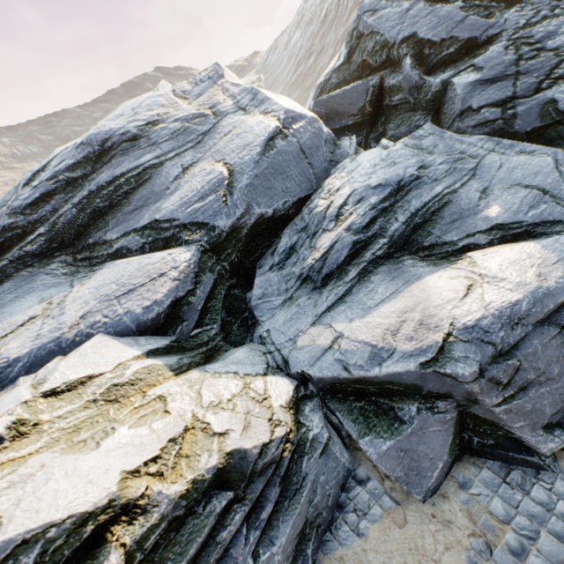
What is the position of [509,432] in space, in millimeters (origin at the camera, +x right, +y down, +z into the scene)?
(3064, 2021, 3793)

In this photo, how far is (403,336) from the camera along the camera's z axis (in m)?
4.02

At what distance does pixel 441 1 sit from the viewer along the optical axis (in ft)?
31.3

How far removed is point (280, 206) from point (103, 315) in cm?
449

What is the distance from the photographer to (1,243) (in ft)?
29.3

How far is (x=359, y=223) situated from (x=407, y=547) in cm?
514

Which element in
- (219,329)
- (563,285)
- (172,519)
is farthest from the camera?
(219,329)

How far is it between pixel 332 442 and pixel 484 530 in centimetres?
208

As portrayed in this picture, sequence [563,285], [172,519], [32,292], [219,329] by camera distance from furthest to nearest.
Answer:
[32,292], [219,329], [563,285], [172,519]

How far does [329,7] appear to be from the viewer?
236 ft

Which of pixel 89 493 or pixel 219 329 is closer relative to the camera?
pixel 89 493

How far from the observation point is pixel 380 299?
4.83m

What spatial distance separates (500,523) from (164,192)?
31.1 ft

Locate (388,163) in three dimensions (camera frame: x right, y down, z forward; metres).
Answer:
(2.53, -2.82, 6.71)

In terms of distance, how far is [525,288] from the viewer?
3691 mm

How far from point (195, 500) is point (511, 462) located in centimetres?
435

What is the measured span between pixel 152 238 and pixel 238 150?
3.31m

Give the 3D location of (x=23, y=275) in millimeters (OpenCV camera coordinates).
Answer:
(-7696, -197, 8391)

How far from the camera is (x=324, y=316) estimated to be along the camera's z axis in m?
5.27

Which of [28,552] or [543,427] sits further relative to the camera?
[543,427]

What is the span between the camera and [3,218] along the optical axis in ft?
29.6

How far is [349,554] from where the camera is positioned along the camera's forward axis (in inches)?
151

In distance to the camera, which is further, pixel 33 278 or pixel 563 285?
pixel 33 278
